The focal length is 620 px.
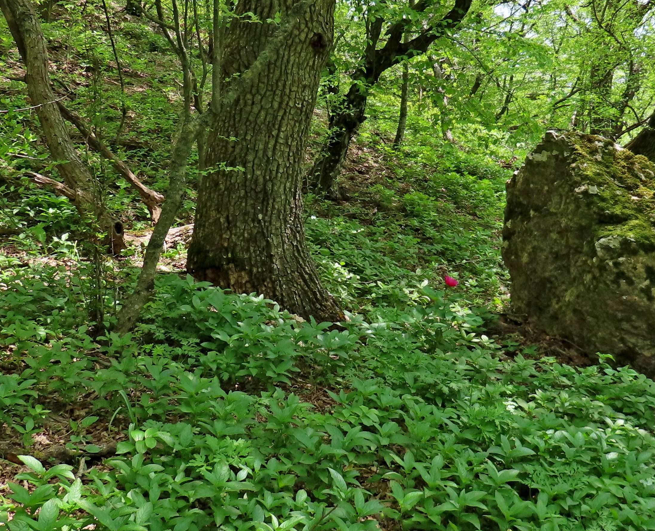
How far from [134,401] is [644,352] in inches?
157

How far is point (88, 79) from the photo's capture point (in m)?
9.14

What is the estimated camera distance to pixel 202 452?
2781mm

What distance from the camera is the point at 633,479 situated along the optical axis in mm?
3096

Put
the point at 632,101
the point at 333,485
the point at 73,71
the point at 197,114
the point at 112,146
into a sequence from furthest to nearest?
1. the point at 632,101
2. the point at 73,71
3. the point at 112,146
4. the point at 197,114
5. the point at 333,485

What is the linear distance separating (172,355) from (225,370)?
419mm

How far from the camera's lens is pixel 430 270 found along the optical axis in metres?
7.42

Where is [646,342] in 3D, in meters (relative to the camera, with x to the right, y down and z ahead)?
(2.60, 0.60, 5.08)

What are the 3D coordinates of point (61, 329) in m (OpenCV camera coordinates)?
(-1.68, 0.39, 3.97)

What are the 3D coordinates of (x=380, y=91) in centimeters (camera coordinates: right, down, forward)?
(77, -255, 872)

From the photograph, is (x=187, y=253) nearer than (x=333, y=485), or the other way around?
(x=333, y=485)

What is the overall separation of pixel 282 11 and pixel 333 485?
11.8 feet

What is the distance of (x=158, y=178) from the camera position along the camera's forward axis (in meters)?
6.92

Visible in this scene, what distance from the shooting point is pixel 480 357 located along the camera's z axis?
458 centimetres

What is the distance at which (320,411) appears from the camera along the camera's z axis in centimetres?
382

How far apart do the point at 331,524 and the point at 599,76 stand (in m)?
9.83

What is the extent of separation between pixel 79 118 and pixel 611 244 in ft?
16.6

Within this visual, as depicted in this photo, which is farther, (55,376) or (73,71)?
(73,71)

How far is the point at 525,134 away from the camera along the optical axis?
31.2 ft

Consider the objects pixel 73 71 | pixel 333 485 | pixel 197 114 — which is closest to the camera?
pixel 333 485

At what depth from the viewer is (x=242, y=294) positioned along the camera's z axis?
4.65 meters

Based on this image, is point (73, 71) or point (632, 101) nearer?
point (73, 71)

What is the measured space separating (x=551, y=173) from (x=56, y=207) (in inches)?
186
